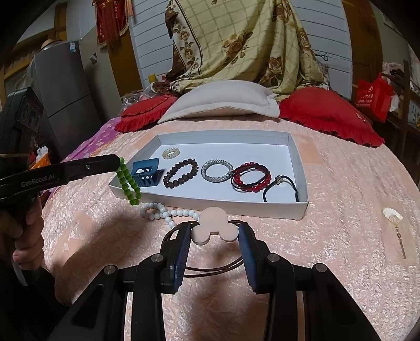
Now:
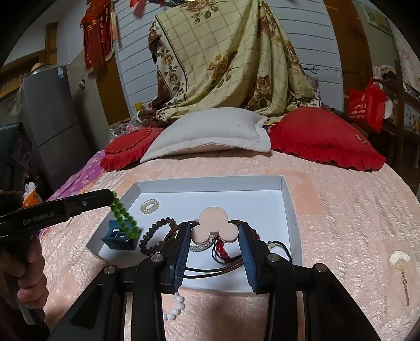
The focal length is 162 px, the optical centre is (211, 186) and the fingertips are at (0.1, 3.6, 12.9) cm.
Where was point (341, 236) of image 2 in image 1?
[339, 183]
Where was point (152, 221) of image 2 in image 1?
[174, 162]
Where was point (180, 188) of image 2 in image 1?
[199, 139]
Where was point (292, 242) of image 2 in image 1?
[297, 178]
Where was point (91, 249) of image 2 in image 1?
[113, 188]
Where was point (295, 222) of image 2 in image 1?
[300, 164]
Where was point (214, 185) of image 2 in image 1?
[229, 137]
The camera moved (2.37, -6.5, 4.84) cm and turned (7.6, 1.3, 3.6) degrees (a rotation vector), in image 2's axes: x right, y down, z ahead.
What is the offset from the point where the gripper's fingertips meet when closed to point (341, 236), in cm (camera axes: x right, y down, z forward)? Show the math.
Match in image 1: (339, 183)
Lens distortion: too large to triangulate
Depth ≈ 17.5 cm
Right of the camera ≈ 19.5 cm
Down from the camera ≈ 7.6 cm
From the fingertips = (right, down, depth) − fingertips = (19.5, 7.6, 17.5) − (0.1, 3.6, 12.9) = (19.4, 4.0, 4.6) cm
Would closing now pinch that exact spot? no
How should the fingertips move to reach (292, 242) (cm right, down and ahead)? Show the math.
Match in image 1: (297, 178)
Lens distortion: too large to triangulate
Depth ≈ 19.1 cm
Right of the camera ≈ 10.9 cm
Down from the camera ≈ 7.6 cm
From the fingertips = (right, down, depth) − fingertips = (10.9, 7.6, 19.1) − (0.1, 3.6, 12.9) = (10.8, 4.0, 6.2) cm
Would closing now pinch that exact spot? no
